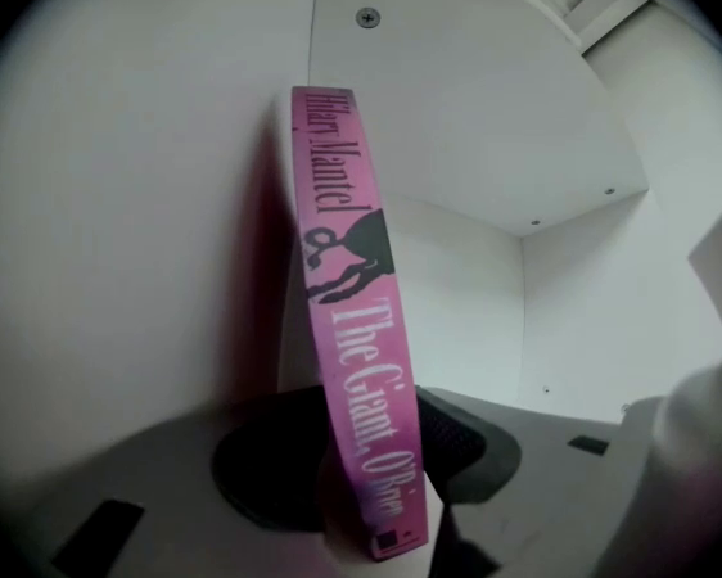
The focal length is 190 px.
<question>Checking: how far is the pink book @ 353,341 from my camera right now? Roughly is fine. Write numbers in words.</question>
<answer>Six centimetres</answer>
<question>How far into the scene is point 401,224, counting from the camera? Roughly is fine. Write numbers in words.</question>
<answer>Twenty-four centimetres</answer>
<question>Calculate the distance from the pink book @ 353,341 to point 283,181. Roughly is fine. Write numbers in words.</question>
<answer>Twelve centimetres</answer>
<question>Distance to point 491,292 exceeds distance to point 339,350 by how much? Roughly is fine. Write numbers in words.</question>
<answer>Twenty-one centimetres</answer>
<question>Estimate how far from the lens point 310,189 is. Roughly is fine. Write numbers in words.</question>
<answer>Seven centimetres</answer>
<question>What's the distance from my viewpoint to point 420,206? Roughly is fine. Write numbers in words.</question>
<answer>Twenty-five centimetres</answer>
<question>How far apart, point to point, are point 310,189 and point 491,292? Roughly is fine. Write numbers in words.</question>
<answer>Thirty centimetres</answer>
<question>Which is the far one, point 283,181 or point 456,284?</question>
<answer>Point 456,284</answer>
